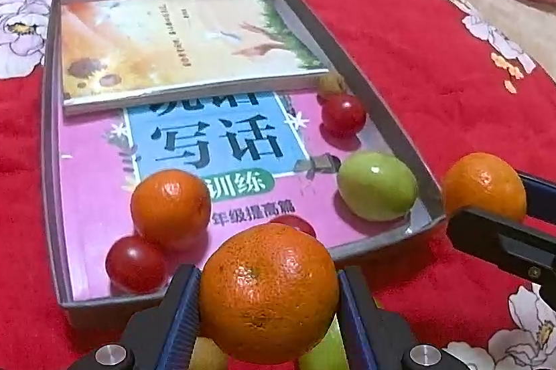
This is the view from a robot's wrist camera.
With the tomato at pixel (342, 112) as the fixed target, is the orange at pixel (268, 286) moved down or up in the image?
Up.
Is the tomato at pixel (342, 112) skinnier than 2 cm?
No.
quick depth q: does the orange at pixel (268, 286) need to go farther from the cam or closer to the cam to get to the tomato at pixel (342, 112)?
Farther.
